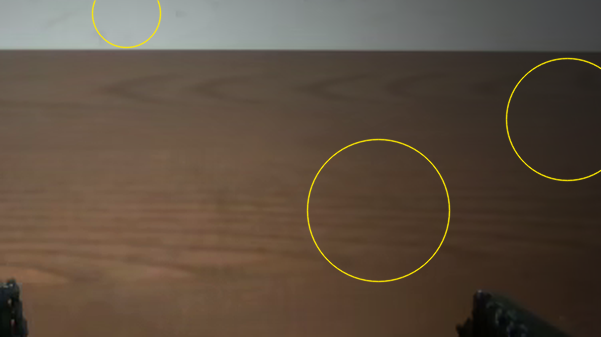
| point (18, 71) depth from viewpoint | 51.4 cm |
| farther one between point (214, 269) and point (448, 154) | Point (448, 154) |
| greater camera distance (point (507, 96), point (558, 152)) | Point (507, 96) |
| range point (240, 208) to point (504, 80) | 39.3 cm |
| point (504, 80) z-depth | 62.1 cm |
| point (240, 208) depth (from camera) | 38.0 cm |
